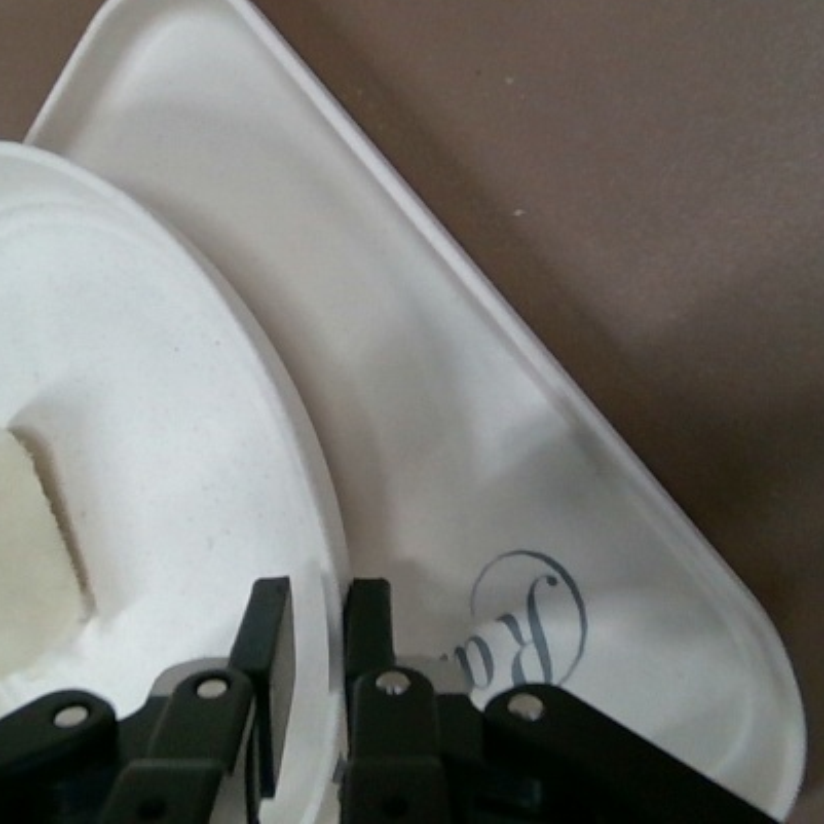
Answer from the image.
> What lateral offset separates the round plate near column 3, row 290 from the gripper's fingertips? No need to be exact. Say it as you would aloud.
Left: ten centimetres.
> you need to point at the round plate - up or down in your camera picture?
Up.
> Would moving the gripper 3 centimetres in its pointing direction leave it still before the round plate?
Yep.
